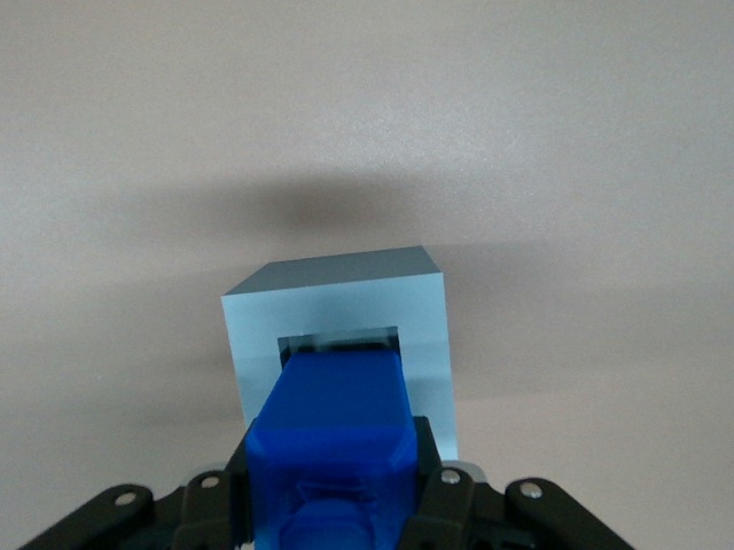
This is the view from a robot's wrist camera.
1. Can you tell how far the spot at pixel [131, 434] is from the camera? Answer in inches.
11.0 inches.
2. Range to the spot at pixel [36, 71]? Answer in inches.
9.5 inches.
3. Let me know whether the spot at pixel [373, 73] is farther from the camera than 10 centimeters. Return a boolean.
True
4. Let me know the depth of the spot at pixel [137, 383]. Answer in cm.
27.3 centimeters.
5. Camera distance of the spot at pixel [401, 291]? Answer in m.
0.178 meters.
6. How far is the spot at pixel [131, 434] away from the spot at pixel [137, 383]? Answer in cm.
3.6 centimeters.
